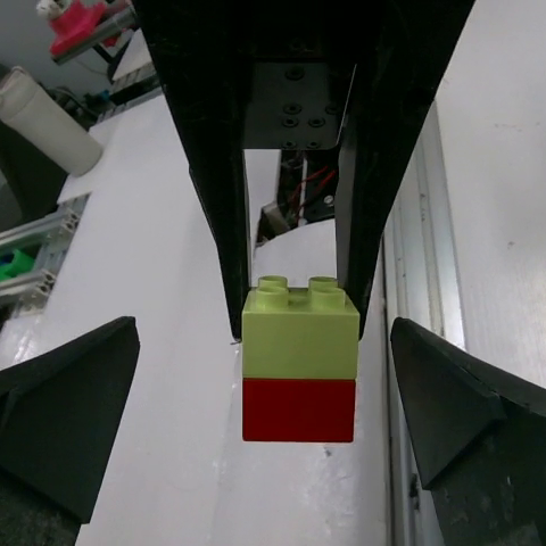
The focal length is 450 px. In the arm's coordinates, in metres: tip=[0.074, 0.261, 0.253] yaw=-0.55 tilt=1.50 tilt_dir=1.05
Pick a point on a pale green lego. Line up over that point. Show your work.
Pale green lego: at (299, 330)
Going straight down, the gripper lands at: (421, 469)
Gap right in the picture ≈ 0.022 m, ignoring height (the point only appears left of the landing spot because of the viewpoint)
Gap up in the picture ≈ -0.015 m, ignoring height (the point only appears above the landing spot because of the viewpoint)
Picture right, in the arm's axes = (cos(yaw), sin(yaw)) = (cos(-0.55), sin(-0.55)) = (0.853, -0.523)
Picture up, in the arm's axes = (-sin(yaw), cos(yaw)) = (0.523, 0.853)
Move = gap right × picture right + gap up × picture up = 0.022 × (0.853, -0.523) + (-0.015) × (0.523, 0.853) = (0.011, -0.024) m
Target = tip + move = (0.074, 0.261) + (0.011, -0.024) = (0.085, 0.237) m
Distance to move = √(0.011² + (-0.024)²) = 0.026 m
Lined up before the move (within 0.02 m)? 0.026 ≥ 0.02, so no
